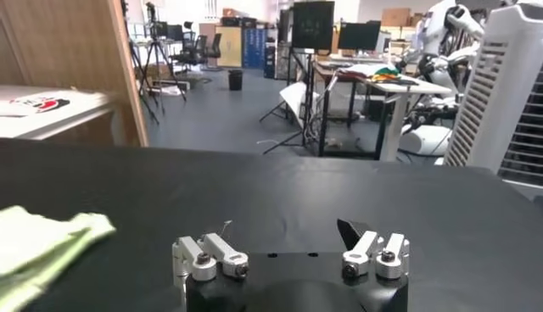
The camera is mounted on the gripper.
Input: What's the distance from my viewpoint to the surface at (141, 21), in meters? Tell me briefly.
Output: Seen from the camera, the surface at (141, 21) lies at a depth of 4.467 m.
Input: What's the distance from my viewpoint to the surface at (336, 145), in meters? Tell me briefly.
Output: Seen from the camera, the surface at (336, 145) lies at a depth of 2.780 m.
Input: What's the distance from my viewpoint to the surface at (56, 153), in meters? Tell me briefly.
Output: Seen from the camera, the surface at (56, 153) lies at a depth of 0.608 m.
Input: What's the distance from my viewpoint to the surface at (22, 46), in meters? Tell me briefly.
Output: Seen from the camera, the surface at (22, 46) lies at a depth of 1.298 m.
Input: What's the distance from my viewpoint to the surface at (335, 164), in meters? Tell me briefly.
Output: Seen from the camera, the surface at (335, 164) lies at a depth of 0.595 m.
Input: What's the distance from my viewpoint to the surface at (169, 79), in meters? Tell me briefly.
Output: Seen from the camera, the surface at (169, 79) lies at a depth of 5.227 m.
